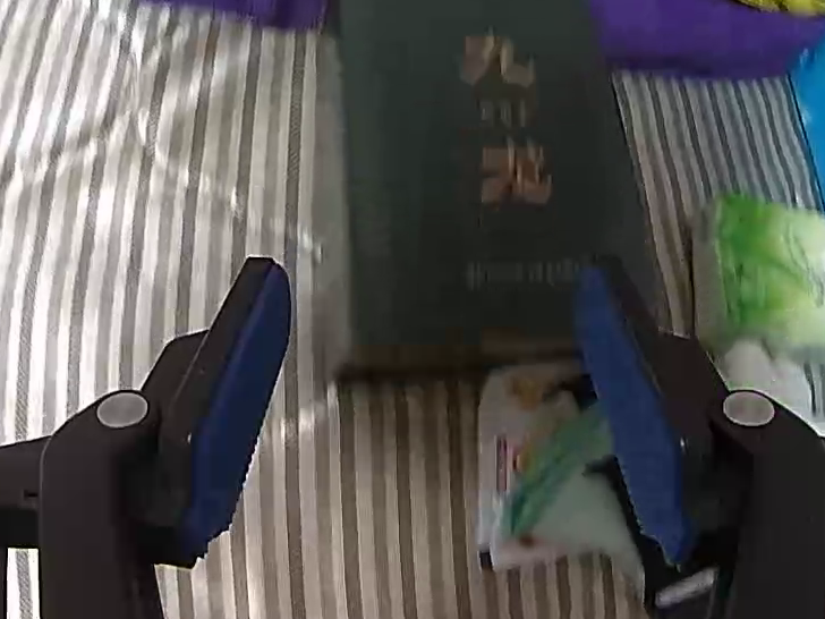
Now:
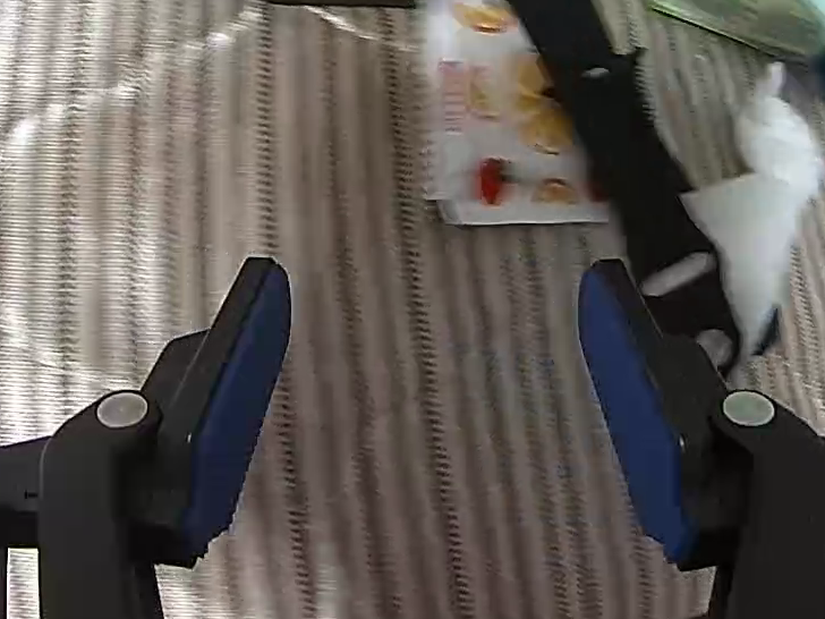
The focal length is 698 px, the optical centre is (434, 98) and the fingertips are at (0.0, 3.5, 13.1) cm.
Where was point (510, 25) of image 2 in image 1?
[558, 393]
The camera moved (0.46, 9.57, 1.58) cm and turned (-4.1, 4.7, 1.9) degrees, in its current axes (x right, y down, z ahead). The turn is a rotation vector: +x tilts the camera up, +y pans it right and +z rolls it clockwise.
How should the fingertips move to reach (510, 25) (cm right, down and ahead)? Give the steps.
Match in image 1: (558, 393)
Lens distortion: too large to triangulate
Depth by eye: about 19.2 cm
Right of the camera = (x - centre x) * depth / focal length = (510 - 434) * 19.2 / 698 = 2.1 cm
Down from the camera = (y - centre y) * depth / focal length = (25 - 98) * 19.2 / 698 = -2.0 cm
Offset = (right, down, depth) - fingertips = (2.1, -2.0, 19.2) - (0.0, 3.5, 13.1) = (2.1, -5.5, 6.1) cm
Would closing now pinch that exact spot? no
